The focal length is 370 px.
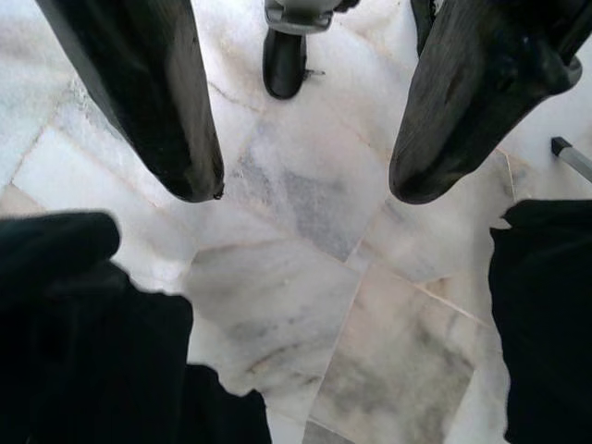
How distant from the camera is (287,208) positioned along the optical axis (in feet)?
2.145

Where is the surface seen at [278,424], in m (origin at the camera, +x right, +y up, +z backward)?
(-0.036, -0.375, -0.701)

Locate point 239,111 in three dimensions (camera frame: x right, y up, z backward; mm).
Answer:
(-98, 195, -619)

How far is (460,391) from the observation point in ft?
2.517

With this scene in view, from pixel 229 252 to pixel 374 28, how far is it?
18.17 inches

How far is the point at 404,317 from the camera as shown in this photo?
72.2cm

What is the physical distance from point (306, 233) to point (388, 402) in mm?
388

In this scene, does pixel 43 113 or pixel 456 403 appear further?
pixel 456 403

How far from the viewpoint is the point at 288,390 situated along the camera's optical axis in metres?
0.696

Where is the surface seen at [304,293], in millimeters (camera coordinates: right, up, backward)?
(13, -121, -679)

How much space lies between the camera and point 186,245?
0.631 metres

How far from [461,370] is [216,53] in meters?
0.765

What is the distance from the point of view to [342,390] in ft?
2.353

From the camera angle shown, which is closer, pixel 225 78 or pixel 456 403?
pixel 225 78

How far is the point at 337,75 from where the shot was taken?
637mm

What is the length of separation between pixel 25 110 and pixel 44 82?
53 mm

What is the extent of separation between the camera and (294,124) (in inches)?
25.08

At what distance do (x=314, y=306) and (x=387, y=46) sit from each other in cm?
48.1

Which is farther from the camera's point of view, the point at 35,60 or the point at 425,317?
the point at 425,317

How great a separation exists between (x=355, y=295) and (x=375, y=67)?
1.350 feet

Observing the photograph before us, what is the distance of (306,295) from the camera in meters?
0.680
